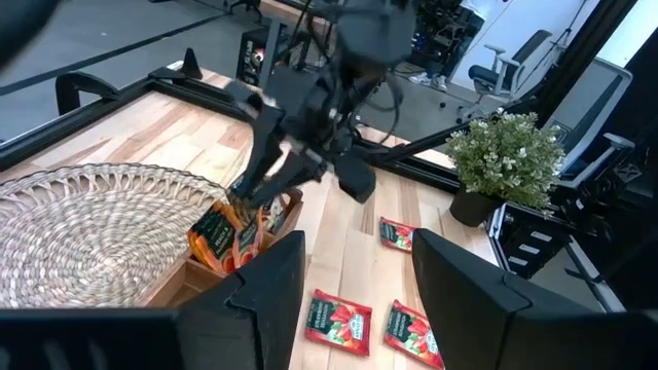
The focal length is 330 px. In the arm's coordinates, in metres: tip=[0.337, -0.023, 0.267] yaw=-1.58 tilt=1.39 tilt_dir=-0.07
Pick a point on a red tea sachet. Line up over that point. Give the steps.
Red tea sachet: at (339, 318)
Spot straight below the gripper: below the picture
Offset right in the picture ≈ 0.083 m
Offset up in the picture ≈ 0.174 m
Picture right, in the arm's axes = (cos(yaw), sin(yaw)) = (cos(-1.58), sin(-1.58)) = (-0.009, -1.000)
Picture up, in the arm's axes = (-sin(yaw), cos(yaw)) = (1.000, -0.009)
Move = offset right * picture right + offset up * picture up = 0.083 * (-0.009, -1.000) + 0.174 * (1.000, -0.009) = (0.173, -0.085) m
Goal = tip + move = (0.337, -0.023) + (0.173, -0.085) = (0.510, -0.108) m
Length of the move = sqrt(0.173^2 + (-0.085)^2) = 0.193 m
Lined up already (within 0.02 m)? 0.193 >= 0.02, so no
